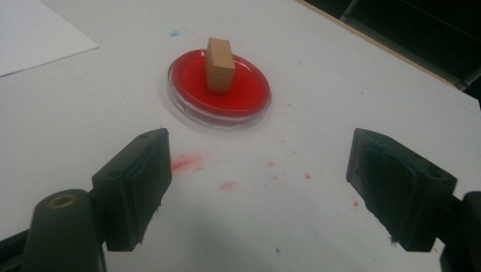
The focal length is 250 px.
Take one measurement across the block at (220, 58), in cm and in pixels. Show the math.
Real size: about 4.0 cm
Opposite edges: (220, 39), (220, 92)
Apparent size = 92 - 39 = 53 px
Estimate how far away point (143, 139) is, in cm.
8.8
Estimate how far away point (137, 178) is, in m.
0.07
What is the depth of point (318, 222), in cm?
14.8
